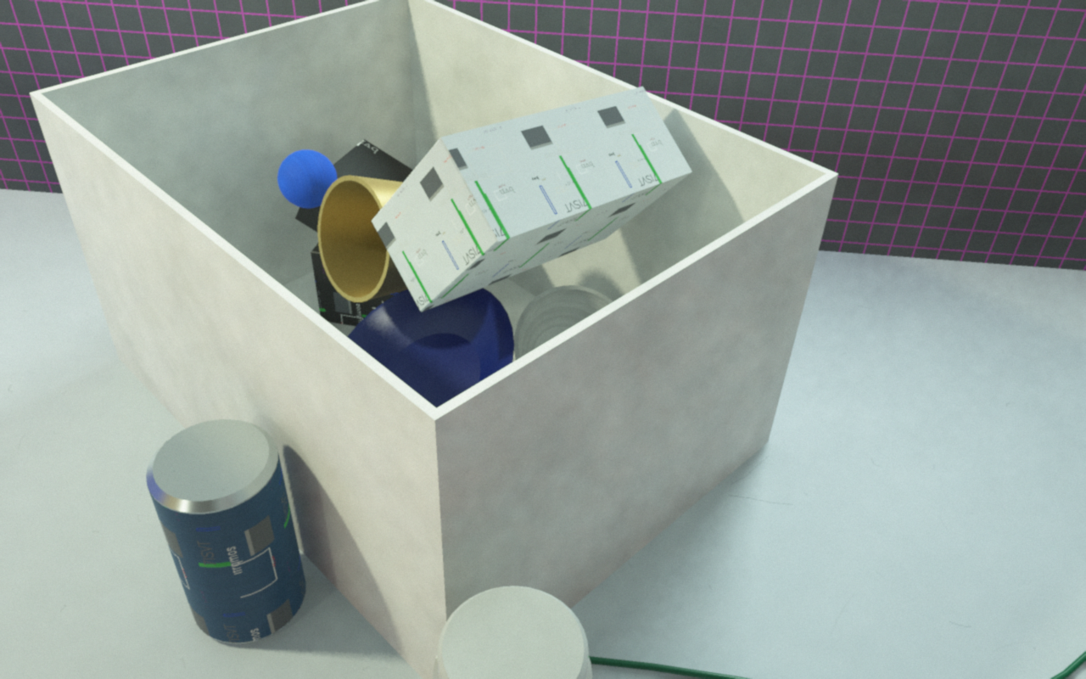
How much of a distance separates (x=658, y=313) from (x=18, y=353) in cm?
53.7

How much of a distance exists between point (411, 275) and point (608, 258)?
21.3 centimetres

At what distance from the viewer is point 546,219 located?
497mm

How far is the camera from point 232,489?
1.531ft

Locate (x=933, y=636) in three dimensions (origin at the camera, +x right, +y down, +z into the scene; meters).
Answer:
(0.233, 0.177, 0.555)

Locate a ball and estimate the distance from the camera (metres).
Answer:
[305,177], 0.622 metres

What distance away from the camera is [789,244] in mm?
535

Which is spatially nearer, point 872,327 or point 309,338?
point 309,338

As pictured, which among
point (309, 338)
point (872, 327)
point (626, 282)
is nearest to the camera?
point (309, 338)

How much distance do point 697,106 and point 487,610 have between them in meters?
0.741

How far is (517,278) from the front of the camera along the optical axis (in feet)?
2.653

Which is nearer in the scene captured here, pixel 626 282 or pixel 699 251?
pixel 699 251

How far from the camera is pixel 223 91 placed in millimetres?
674

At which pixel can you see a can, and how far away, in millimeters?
[229,528], 471 millimeters

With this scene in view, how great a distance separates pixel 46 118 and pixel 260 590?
12.82 inches

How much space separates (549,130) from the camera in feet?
1.716

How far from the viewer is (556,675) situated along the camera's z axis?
376 millimetres

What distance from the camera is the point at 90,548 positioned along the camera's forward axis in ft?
1.917

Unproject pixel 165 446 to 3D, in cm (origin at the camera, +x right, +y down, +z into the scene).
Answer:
(-19.8, 5.6, 48.8)
